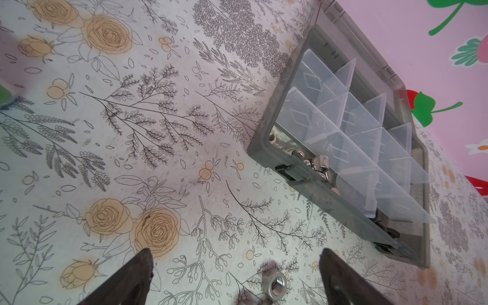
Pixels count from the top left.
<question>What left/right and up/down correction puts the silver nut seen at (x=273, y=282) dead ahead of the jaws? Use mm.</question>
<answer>right by 40 mm and down by 101 mm</answer>
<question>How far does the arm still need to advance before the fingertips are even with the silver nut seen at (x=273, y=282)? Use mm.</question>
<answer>approx. 46 mm</answer>
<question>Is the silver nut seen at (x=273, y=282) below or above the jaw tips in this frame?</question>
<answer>below</answer>
